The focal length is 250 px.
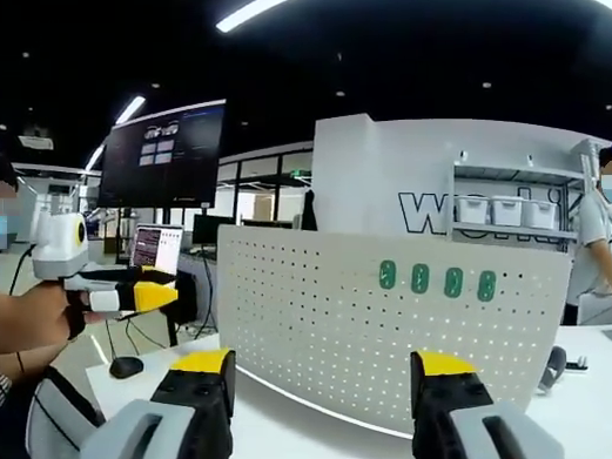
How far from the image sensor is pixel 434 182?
2.515m

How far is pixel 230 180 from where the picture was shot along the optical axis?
501.7 cm

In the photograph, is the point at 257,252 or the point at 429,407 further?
the point at 257,252

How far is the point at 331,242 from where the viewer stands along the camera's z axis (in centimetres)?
41.8

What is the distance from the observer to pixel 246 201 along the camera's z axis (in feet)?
15.534

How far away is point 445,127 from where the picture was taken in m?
2.407

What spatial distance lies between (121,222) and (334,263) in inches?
176.13

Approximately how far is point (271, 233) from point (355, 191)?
2.483m

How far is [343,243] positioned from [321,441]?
1.209 ft

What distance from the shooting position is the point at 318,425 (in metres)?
0.369

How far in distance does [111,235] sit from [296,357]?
4690mm

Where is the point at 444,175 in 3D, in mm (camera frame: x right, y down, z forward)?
(1553, -622, 2445)

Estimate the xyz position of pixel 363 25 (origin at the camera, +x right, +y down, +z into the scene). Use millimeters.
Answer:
(446, -1696, 1490)

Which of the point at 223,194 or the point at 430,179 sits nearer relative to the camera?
the point at 430,179

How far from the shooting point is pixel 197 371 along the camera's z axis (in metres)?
0.083

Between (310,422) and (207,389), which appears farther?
(310,422)

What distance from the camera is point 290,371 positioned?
1.519 feet

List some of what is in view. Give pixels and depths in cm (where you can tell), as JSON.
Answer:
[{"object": "white glossy tabletop", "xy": [327, 453]}, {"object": "white perforated metal mounting plate", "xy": [327, 336], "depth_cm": 41.7}]
